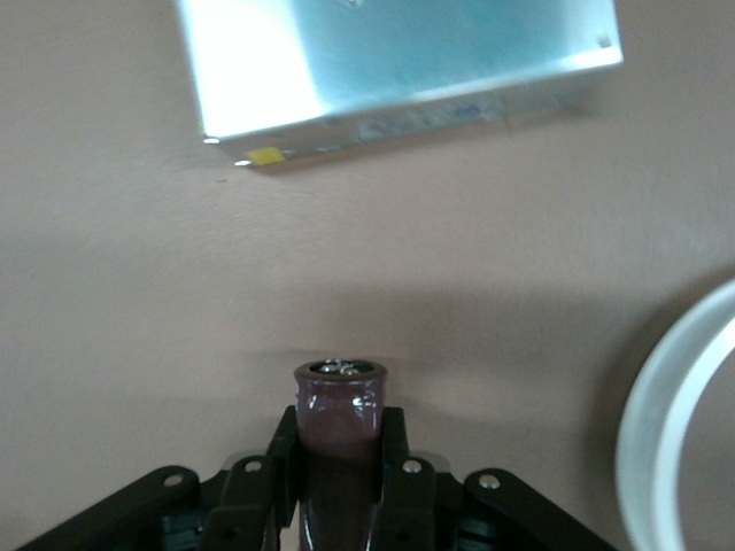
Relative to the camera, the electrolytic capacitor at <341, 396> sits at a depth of 131mm.
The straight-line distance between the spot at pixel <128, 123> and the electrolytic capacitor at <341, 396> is 136mm.
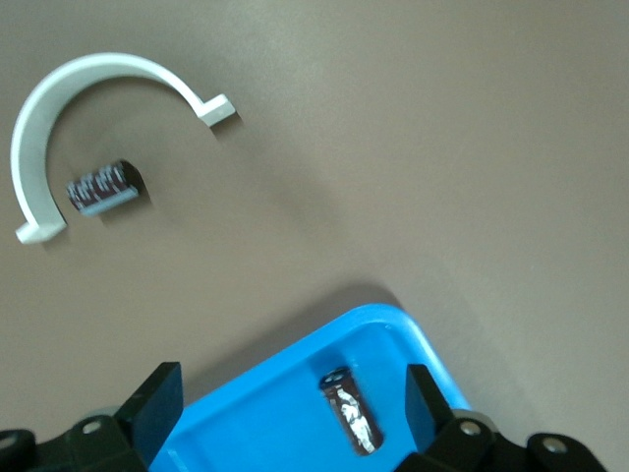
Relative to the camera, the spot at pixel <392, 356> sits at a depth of 307mm.
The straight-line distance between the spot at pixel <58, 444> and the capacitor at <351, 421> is 222mm.
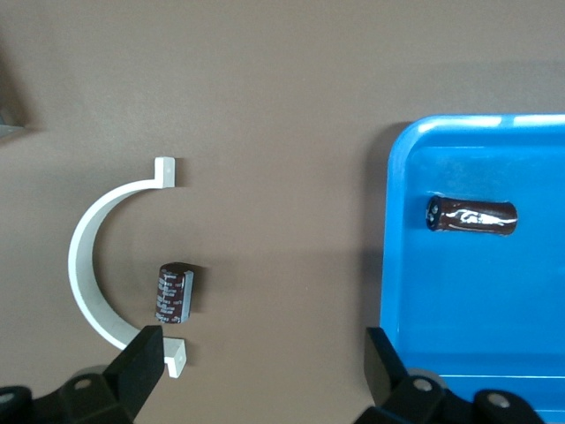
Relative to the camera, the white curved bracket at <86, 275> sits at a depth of 308mm.
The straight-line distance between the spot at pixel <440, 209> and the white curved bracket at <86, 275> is 311mm.
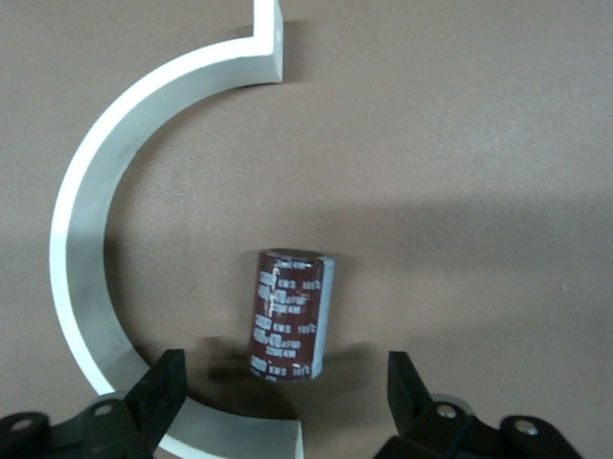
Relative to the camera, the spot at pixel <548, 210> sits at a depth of 156mm.
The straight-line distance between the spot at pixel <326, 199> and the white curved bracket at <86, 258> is 101mm.
